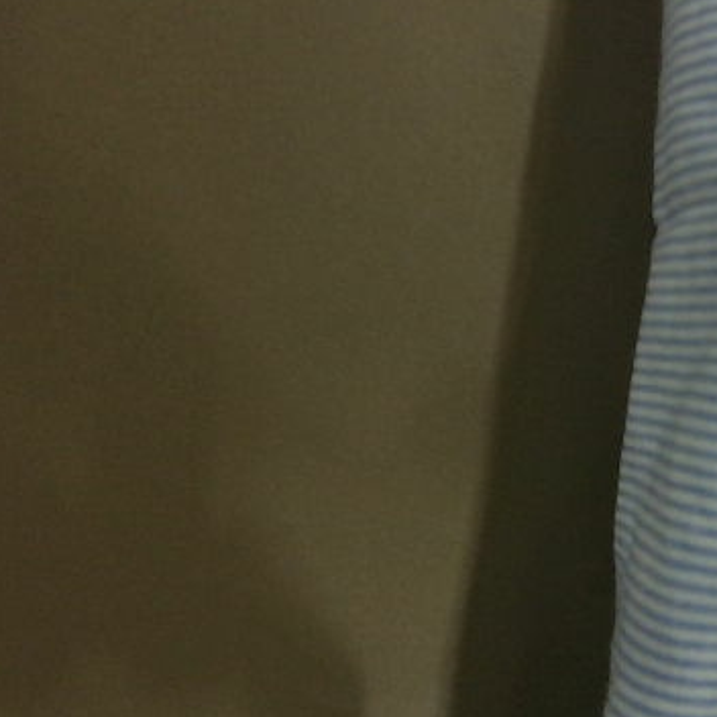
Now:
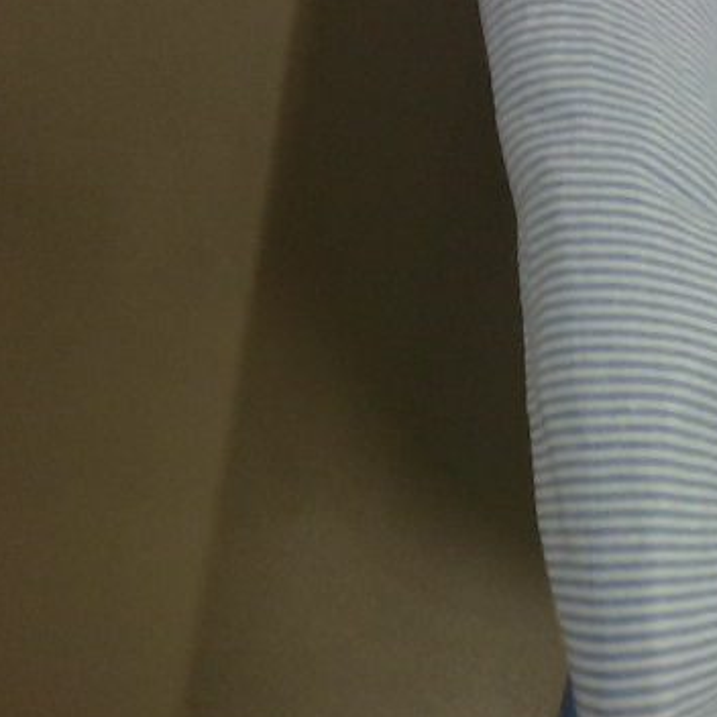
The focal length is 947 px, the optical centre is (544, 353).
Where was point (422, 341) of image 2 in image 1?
[534, 557]
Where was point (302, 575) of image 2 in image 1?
out of view
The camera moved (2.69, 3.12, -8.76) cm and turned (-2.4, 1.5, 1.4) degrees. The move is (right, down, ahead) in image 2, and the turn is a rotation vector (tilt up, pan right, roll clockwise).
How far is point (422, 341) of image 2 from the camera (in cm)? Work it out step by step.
Match in image 1: (534, 557)
Lens distortion: small
Without the rotation = (534, 557) rotated by (2.4, -1.5, -1.4) degrees = (514, 516)
Disparity in y = 516 - 341 = 175 px
Pixels from centre = 516 - 353 = 163 px
Depth = (focal length · move down - pixels from centre · move ahead) / disparity = (947 · 3.12 - 163 · (-8.76)) / 175 = (2954.64 - (-1427.88)) / 175 = 4382.52 / 175 = 25.0 cm
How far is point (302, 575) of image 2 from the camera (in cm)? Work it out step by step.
Match in image 1: out of view, so can't triangulate
Depth ≈ 23.8 cm
